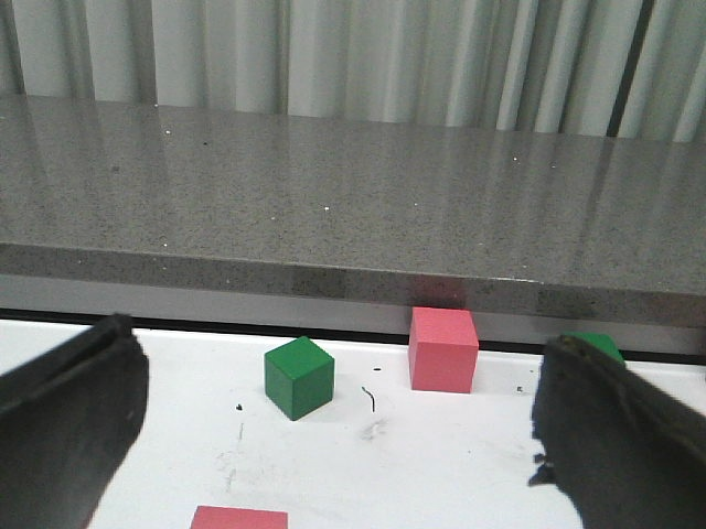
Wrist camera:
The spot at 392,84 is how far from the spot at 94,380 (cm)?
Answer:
Roughly 106.5 cm in a straight line.
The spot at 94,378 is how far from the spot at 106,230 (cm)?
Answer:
Roughly 58.6 cm in a straight line.
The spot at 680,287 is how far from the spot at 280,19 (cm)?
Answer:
Roughly 86.4 cm in a straight line.
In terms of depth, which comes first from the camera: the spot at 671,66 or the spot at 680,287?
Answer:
Going with the spot at 680,287.
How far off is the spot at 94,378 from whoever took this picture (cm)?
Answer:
Its depth is about 7.9 cm.
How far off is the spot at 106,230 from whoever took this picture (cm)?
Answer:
It's 61.3 cm away.
